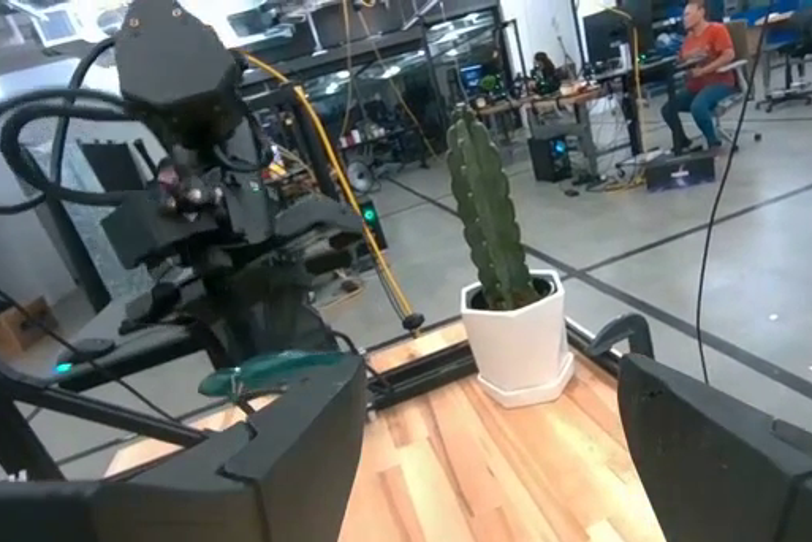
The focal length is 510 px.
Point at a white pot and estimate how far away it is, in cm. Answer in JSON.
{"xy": [519, 346], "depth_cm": 62.0}
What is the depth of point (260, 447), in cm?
6.5
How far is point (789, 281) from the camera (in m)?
2.42
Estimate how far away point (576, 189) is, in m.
5.02
